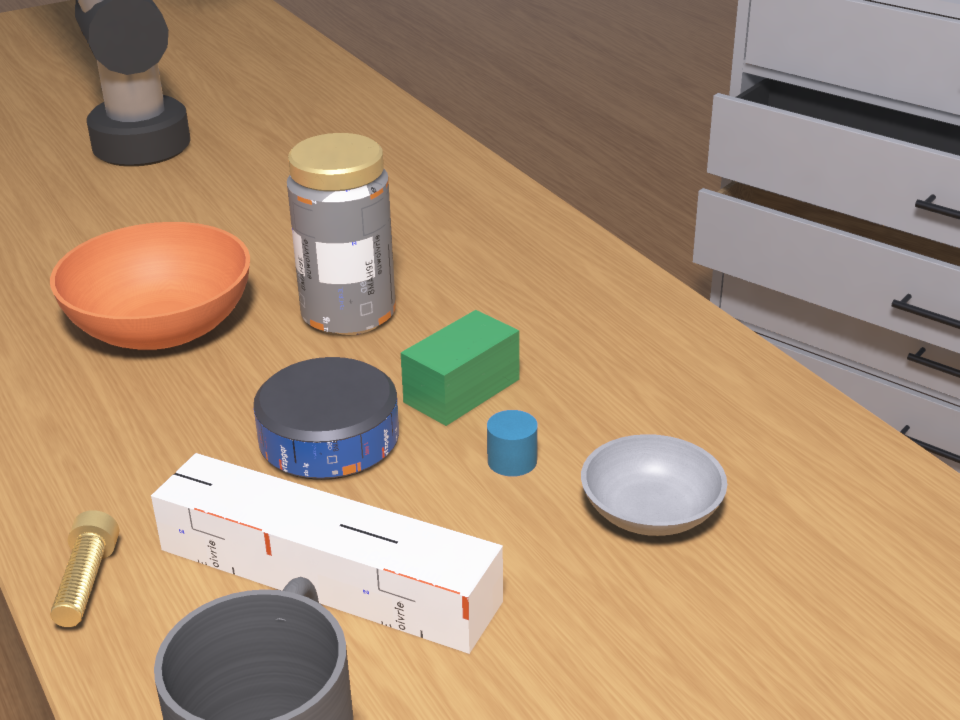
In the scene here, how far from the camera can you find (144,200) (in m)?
1.078

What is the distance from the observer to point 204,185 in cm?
109.9

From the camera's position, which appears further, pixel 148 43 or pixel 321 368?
pixel 148 43

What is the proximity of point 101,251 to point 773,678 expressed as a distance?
21.74 inches

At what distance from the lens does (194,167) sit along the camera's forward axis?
1.128 metres

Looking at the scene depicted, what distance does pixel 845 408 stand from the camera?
0.823m

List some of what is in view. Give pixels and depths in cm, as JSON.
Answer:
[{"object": "can", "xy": [326, 418], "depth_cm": 76.2}, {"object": "bolt", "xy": [83, 564], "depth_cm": 68.6}]

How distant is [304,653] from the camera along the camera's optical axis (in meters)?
0.575

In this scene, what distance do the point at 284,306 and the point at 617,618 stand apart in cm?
37.4

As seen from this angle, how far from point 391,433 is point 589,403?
13.2 centimetres

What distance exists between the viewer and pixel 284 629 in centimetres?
57.1

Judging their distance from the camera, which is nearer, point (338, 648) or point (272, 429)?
point (338, 648)

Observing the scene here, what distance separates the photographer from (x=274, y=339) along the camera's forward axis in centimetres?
89.9

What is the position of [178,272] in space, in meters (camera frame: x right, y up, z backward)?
(-0.216, 0.063, -0.948)

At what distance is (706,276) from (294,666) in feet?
6.964

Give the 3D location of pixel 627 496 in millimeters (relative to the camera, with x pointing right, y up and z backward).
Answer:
(83, -77, -748)

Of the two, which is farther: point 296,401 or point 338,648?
point 296,401

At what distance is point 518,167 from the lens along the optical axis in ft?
9.991
